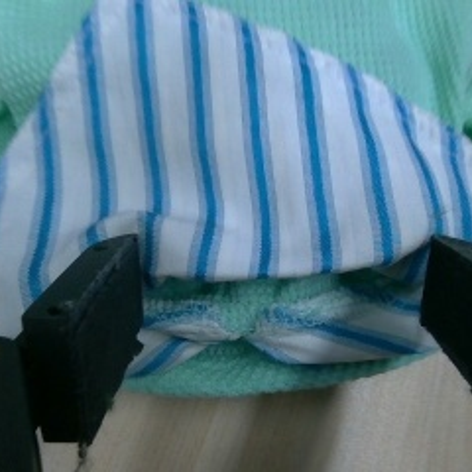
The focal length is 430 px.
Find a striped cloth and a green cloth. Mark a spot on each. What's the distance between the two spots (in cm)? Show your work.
Striped cloth: at (213, 142), depth ≈ 9.3 cm
Green cloth: at (415, 42), depth ≈ 11.8 cm
Difference in the image plane ≈ 6.4 cm
Depth difference = 11.8 - 9.3 = 2.5 cm
Distance = √(difference in the image plane² + depth difference²) = √(6.4² + 2.5²) = 6.9 cm
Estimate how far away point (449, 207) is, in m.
0.10
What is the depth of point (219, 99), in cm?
9.3
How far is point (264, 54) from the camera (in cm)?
9.3
